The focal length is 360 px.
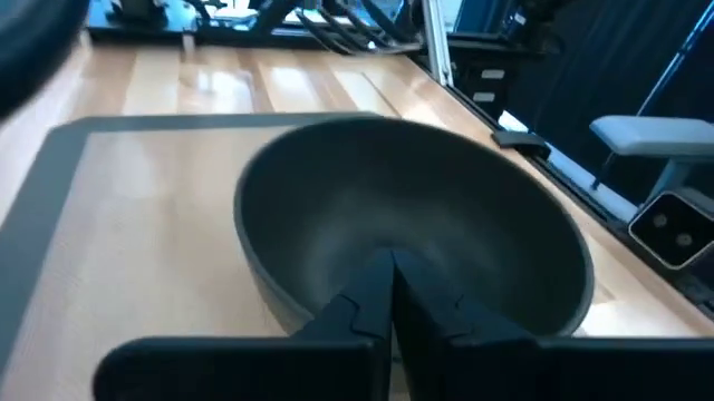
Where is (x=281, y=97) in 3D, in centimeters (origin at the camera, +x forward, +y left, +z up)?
(38.1, 8.2, 11.3)

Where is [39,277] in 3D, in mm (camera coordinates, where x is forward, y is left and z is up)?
(183, 164, -38)

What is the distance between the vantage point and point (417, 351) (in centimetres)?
7.6

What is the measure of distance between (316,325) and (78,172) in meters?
0.27

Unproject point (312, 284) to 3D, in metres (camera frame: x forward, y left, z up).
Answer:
(0.188, 0.024, -0.042)

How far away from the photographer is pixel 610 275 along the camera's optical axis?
0.25m

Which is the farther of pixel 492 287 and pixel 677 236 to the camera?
pixel 677 236

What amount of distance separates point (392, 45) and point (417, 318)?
20.95 inches

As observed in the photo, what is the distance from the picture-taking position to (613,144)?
1.859 feet

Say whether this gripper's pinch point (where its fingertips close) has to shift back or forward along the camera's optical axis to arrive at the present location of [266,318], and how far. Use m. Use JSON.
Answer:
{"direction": "forward", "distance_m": 0.076}

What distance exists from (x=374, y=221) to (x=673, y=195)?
224 mm

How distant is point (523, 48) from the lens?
2.060ft

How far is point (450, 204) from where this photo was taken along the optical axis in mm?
211

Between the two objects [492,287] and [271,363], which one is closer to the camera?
[271,363]

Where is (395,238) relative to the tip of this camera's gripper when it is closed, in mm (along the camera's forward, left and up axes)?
(104, -11, -1)

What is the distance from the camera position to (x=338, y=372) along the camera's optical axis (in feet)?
0.12

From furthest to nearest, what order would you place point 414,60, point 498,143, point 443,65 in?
point 414,60 > point 443,65 > point 498,143

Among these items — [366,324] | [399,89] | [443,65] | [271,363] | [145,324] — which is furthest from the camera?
[443,65]

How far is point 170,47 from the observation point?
438 millimetres

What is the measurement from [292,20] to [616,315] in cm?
50.9

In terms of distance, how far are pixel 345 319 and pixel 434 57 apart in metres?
0.50

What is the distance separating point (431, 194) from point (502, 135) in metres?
0.21

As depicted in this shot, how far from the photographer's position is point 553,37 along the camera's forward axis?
0.63 meters

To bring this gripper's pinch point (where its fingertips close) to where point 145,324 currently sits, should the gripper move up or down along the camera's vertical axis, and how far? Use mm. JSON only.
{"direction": "down", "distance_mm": 39}

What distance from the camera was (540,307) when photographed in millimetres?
155

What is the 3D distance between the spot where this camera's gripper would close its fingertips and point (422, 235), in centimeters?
10.6

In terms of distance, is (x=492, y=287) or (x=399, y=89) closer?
(x=492, y=287)
